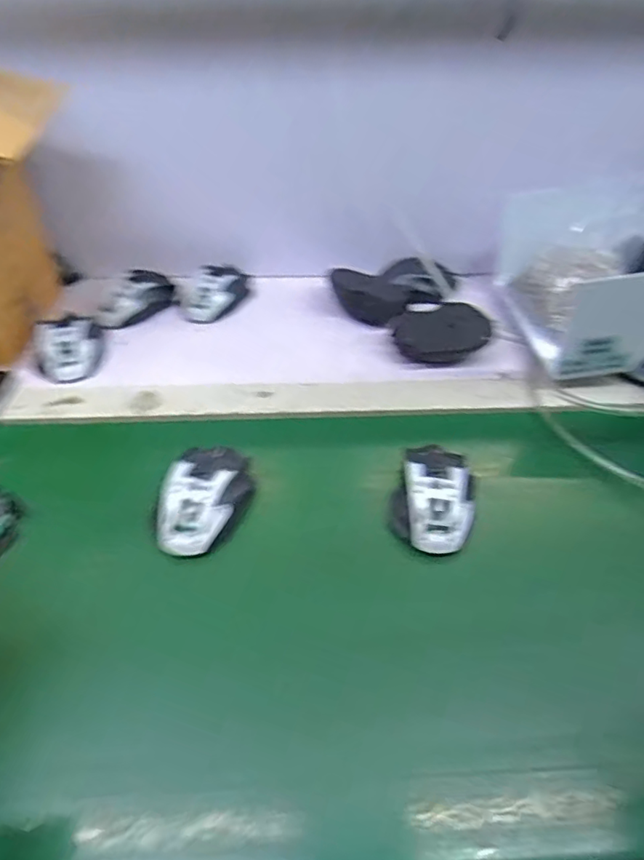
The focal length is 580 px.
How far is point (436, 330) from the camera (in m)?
0.67
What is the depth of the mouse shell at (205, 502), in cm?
52.0
